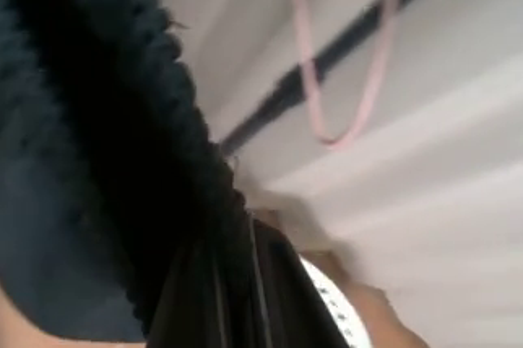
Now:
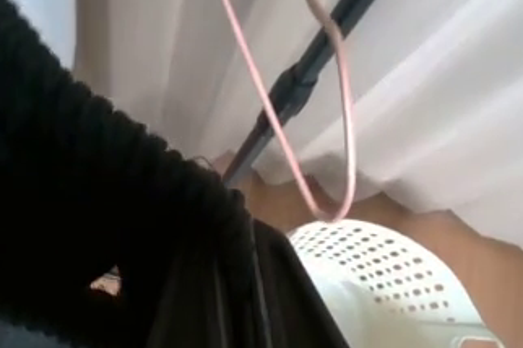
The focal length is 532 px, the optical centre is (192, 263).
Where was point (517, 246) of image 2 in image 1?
[427, 344]
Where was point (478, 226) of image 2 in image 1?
[400, 315]
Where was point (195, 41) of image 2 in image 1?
[221, 41]
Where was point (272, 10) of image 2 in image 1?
[299, 34]
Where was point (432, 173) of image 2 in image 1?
[380, 246]
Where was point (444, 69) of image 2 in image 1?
[422, 147]
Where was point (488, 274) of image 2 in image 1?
out of view
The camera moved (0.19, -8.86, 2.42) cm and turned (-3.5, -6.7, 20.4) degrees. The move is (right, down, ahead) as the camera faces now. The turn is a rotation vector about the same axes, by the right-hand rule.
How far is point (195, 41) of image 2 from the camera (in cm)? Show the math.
Match in image 1: (221, 41)
Lens distortion: small
With the camera's turn undone = (221, 41) rotated by (3.5, 6.7, -20.4) degrees = (196, -6)
Disparity in y = -6 − 41 = -47 px
Pixels from centre = -6 − 263 = -269 px
Depth = (focal length × move down − pixels from centre × move ahead) / disparity = (532 × (-8.86) − (-269) × 2.42) / (-47) = (-4713.52 − (-650.98)) / (-47) = -4062.54 / (-47) = 86.4 cm
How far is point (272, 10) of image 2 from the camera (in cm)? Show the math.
Match in image 1: (299, 34)
Lens distortion: small
With the camera's turn undone = (299, 34) rotated by (3.5, 6.7, -20.4) degrees = (270, -46)
Disparity in y = -46 − 10 = -56 px
Pixels from centre = -46 − 263 = -309 px
Depth = (focal length × move down − pixels from centre × move ahead) / disparity = (532 × (-8.86) − (-309) × 2.42) / (-56) = (-4713.52 − (-747.78)) / (-56) = -3965.74 / (-56) = 70.8 cm
